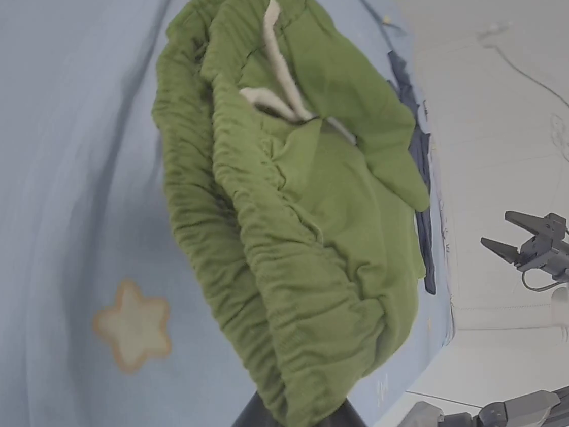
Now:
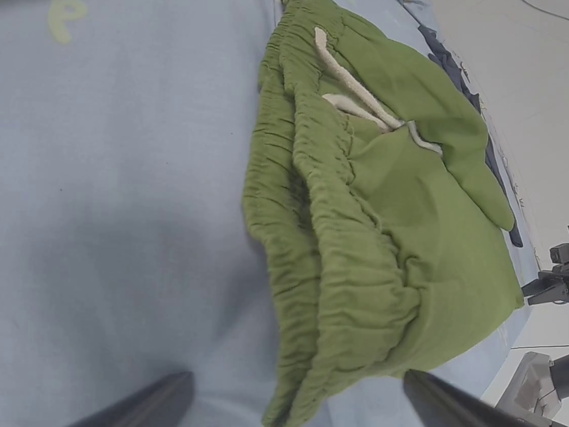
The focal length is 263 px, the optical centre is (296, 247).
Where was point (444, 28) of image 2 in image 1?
[419, 66]
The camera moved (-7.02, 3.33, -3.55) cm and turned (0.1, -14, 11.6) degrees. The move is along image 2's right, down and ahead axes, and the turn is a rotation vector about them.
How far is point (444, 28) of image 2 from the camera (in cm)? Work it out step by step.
In image 1: (419, 66)
Lens distortion: too large to triangulate
Estimated depth ≈ 95.6 cm
